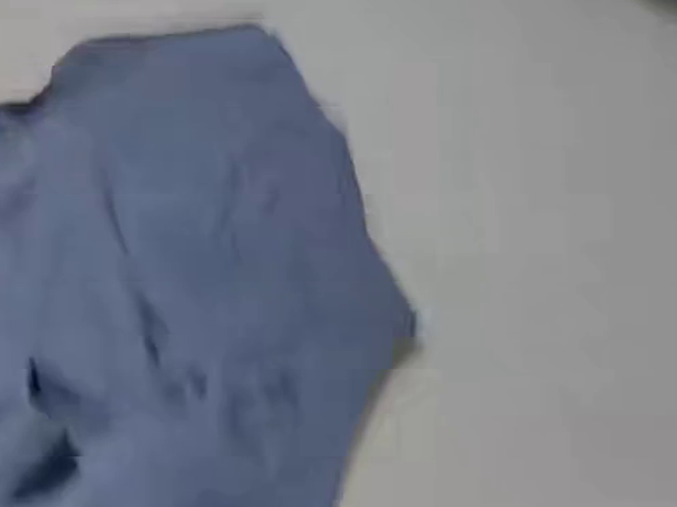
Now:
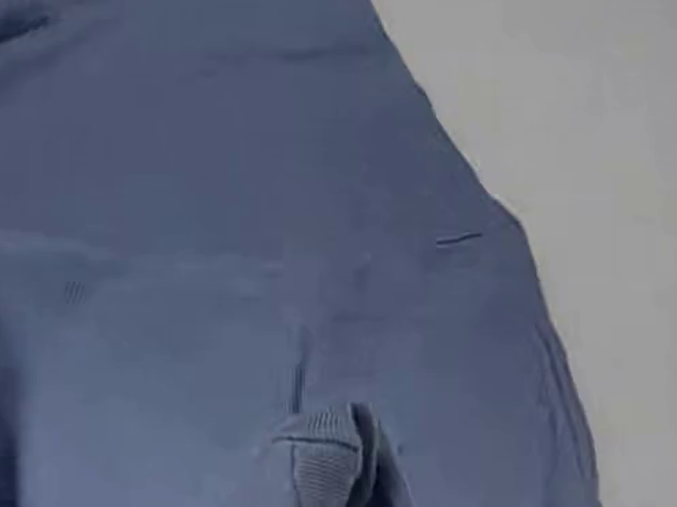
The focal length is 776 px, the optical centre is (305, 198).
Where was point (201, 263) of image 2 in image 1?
[198, 135]
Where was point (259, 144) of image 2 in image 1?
[228, 98]
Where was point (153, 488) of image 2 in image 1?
[173, 196]
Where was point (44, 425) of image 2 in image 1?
[125, 182]
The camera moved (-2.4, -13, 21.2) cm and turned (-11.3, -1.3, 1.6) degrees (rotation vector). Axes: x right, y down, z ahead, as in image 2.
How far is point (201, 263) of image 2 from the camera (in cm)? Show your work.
Match in image 1: (198, 135)
Lens distortion: small
Corrected for the turn = (198, 135) rotated by (11.3, 1.3, -1.6) degrees = (208, -20)
Disparity in y = -20 - 263 = -283 px
Pixels from centre = -20 - 198 = -218 px
Depth = (focal length * move down - pixels from centre * move ahead) / disparity = (776 * (-13) - (-218) * 21.2) / (-283) = (-10088 - (-4621.6)) / (-283) = -5466.4 / (-283) = 19.3 cm
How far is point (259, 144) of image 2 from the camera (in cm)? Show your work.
Match in image 1: (228, 98)
Lens distortion: small
Corrected for the turn = (228, 98) rotated by (11.3, 1.3, -1.6) degrees = (238, -61)
Disparity in y = -61 - 144 = -205 px
Pixels from centre = -61 - 198 = -259 px
Depth = (focal length * move down - pixels from centre * move ahead) / disparity = (776 * (-13) - (-259) * 21.2) / (-205) = (-10088 - (-5490.8)) / (-205) = -4597.2 / (-205) = 22.4 cm
